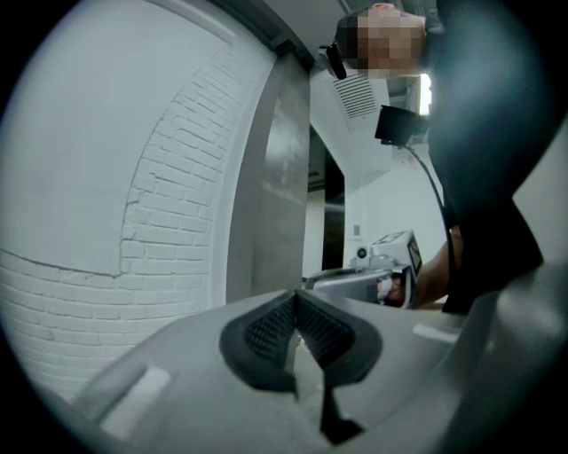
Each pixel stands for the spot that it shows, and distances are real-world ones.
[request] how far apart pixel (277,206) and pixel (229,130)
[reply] About 527 mm
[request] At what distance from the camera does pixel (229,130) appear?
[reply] About 629 mm
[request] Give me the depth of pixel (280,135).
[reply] About 639 mm
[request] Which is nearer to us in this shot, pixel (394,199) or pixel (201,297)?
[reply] Pixel (201,297)
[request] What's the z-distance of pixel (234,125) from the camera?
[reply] About 650 mm
